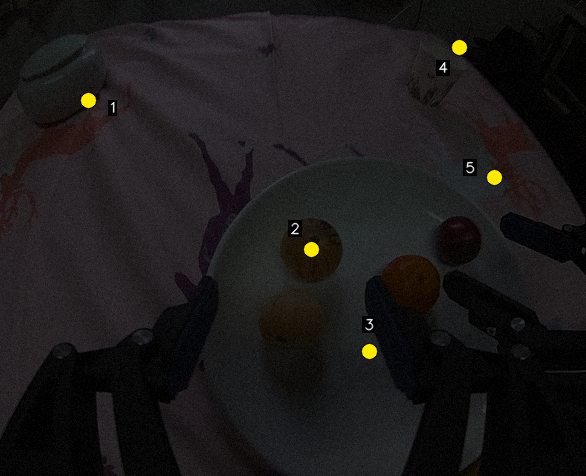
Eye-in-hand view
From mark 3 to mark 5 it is 260 mm.
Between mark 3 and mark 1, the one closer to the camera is mark 3.
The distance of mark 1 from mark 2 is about 345 mm.
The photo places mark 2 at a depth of 184 mm.
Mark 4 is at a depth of 916 mm.
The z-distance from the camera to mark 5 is 286 mm.
